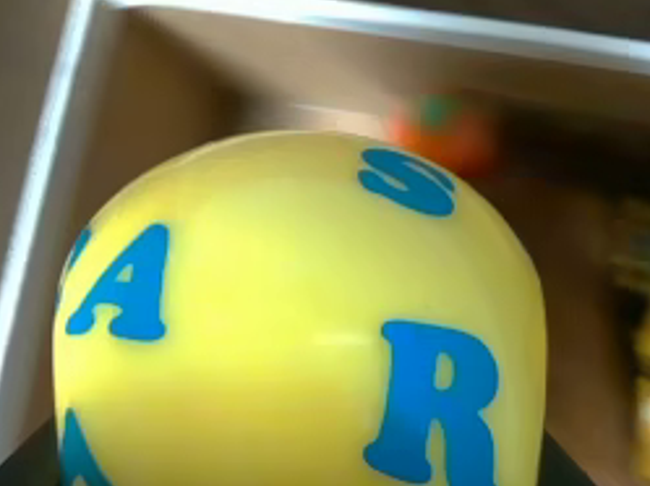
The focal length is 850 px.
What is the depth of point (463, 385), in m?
0.077
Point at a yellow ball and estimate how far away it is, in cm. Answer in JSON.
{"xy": [298, 338], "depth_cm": 7.5}
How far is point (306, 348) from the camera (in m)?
0.075
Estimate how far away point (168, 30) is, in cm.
17.7
